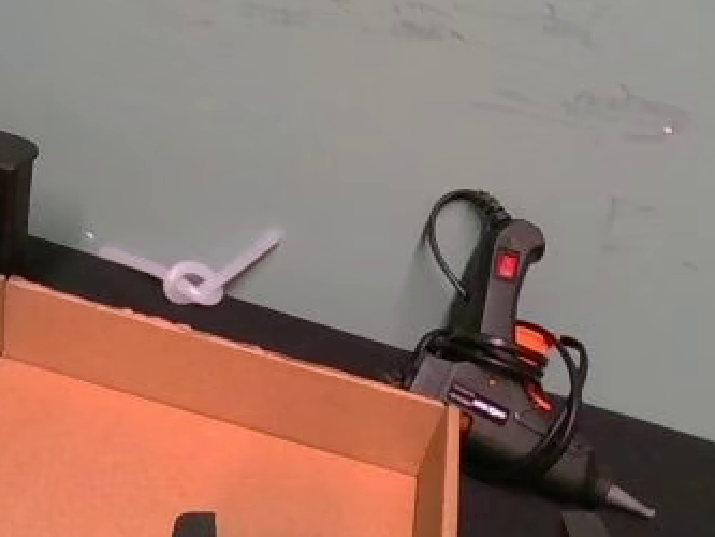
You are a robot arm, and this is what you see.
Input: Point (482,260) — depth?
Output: approx. 39.2 centimeters
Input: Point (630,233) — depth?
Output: approx. 39.5 centimeters
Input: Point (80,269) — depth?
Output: approx. 44.2 centimeters
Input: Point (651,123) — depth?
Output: approx. 37.2 centimeters
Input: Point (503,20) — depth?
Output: approx. 36.5 centimeters
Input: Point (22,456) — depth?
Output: approx. 31.7 centimeters
